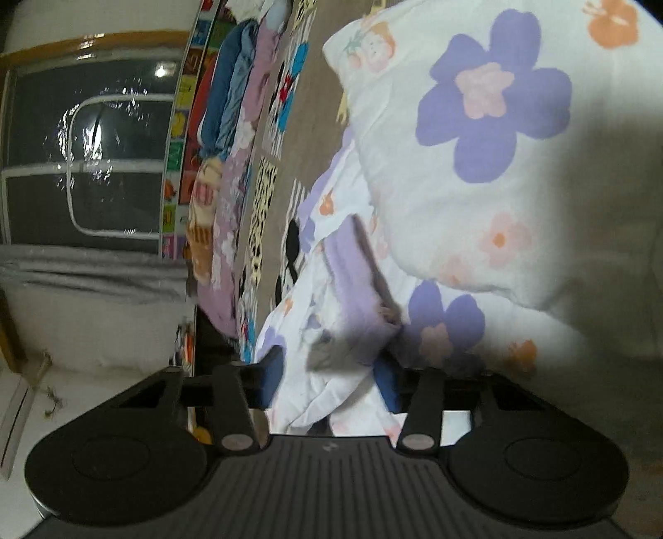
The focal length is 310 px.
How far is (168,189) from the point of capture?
4.681 feet

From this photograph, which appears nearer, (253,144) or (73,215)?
(253,144)

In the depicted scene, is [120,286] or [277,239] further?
[120,286]

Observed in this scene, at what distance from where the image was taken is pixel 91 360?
170.5 cm

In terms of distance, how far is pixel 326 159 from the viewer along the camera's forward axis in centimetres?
26.7

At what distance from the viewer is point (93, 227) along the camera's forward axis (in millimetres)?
1387

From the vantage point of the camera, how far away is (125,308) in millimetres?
1631

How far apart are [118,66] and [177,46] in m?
0.351

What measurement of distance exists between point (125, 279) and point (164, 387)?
1.783m

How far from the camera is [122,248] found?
1490mm

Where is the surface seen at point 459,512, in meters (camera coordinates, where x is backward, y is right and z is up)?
(-0.037, 0.022, -0.038)

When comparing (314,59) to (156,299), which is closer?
(314,59)

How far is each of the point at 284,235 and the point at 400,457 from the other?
36.6 cm

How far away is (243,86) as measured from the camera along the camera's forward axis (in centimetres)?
91.2

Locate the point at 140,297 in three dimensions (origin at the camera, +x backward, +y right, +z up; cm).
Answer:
(-151.7, -105.6, -9.6)

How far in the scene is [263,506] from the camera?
39 mm

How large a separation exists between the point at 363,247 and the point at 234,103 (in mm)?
1084

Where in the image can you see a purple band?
[356,299]
